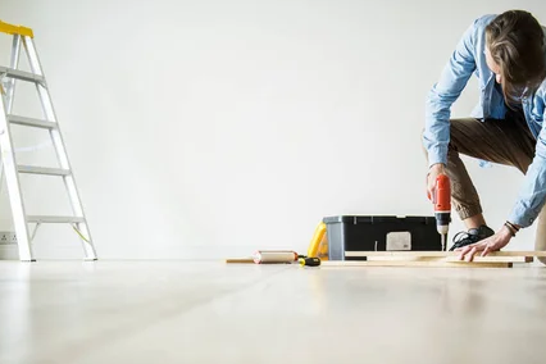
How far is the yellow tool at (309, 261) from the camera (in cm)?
254.4
